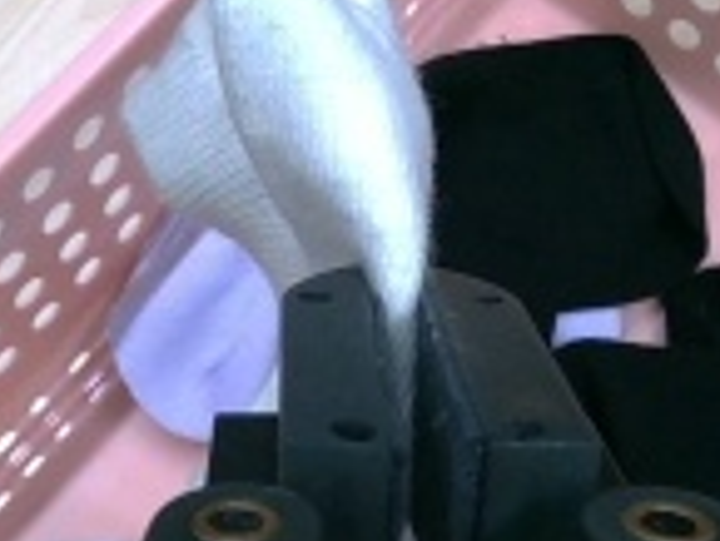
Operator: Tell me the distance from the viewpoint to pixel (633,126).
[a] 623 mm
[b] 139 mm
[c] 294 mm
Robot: c
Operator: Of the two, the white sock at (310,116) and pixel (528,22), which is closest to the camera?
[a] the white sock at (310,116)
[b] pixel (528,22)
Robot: a
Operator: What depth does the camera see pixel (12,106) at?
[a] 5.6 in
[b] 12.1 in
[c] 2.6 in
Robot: b
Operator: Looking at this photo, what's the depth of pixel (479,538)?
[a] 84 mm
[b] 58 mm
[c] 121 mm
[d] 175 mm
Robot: a
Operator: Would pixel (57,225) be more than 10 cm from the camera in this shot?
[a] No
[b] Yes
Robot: b
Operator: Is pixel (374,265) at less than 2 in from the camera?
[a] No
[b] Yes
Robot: a
